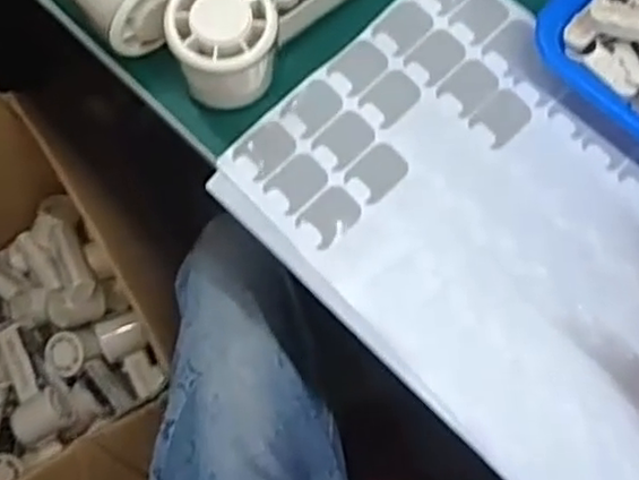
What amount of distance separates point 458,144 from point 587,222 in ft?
0.270

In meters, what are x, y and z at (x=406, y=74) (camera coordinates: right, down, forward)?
(0.051, -0.097, 0.436)

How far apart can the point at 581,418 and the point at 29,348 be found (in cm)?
81.0

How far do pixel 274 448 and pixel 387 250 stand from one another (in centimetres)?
24.7

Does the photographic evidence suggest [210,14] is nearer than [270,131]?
Yes

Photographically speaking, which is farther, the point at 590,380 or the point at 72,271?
the point at 72,271

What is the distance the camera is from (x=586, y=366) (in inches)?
15.97

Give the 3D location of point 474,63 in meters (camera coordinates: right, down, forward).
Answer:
(0.090, -0.103, 0.436)

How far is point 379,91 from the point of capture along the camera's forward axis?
43.5 centimetres

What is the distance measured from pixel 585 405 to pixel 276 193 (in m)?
0.198

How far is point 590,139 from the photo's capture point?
42.7cm

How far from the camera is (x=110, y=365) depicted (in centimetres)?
102.7

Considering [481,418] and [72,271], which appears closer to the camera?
[481,418]

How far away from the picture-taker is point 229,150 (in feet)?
1.406

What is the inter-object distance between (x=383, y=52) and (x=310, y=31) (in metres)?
0.045

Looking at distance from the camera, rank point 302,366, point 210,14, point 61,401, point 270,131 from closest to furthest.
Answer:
point 210,14
point 270,131
point 302,366
point 61,401

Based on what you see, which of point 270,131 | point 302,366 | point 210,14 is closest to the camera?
point 210,14

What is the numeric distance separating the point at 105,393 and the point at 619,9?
0.825 meters

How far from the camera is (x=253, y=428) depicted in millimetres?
595

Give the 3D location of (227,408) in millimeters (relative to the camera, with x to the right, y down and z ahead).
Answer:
(-70, 128, 594)

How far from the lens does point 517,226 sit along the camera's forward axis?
16.46 inches

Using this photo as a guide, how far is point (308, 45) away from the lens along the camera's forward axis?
1.439ft

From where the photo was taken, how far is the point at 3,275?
1.089 m
